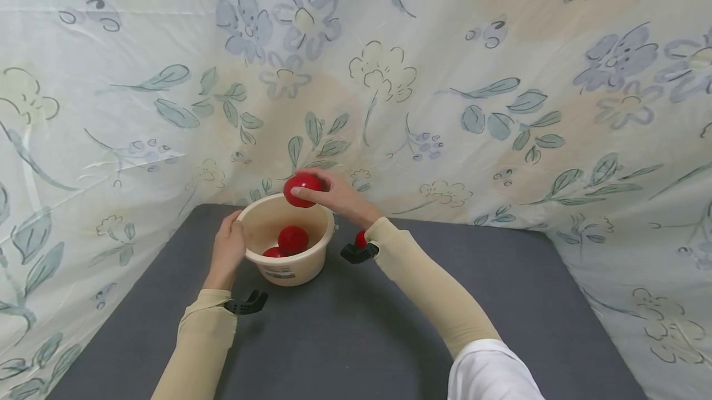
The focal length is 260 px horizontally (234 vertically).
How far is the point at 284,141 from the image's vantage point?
56.2 centimetres

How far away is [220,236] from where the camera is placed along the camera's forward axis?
0.459m

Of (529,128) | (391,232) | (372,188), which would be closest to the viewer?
(391,232)

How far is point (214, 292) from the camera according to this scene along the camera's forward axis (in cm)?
39.6

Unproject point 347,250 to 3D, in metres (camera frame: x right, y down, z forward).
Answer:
(-0.010, 0.090, 0.423)

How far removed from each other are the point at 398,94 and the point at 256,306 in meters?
0.465

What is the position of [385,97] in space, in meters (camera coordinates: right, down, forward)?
(0.056, -0.202, 0.464)

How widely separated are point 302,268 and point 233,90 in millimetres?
401

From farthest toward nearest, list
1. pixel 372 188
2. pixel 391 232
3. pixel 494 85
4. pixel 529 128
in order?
pixel 372 188
pixel 529 128
pixel 494 85
pixel 391 232

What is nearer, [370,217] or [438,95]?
[370,217]

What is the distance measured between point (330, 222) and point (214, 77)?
35.9 centimetres

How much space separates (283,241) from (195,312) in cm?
22.0

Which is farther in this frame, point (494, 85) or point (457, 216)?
point (457, 216)

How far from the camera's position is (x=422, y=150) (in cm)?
56.9

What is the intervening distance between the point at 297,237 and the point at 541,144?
0.558 metres

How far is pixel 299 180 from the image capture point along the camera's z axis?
0.451 meters

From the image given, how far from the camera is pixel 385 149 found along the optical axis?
56.7cm

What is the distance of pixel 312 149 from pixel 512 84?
0.397 m

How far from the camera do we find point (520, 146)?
0.541 m

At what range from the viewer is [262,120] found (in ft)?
1.647

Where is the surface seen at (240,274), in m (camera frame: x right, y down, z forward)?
(-0.274, 0.198, 0.627)

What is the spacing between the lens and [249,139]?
1.759ft

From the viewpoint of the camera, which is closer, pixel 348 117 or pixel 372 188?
pixel 348 117
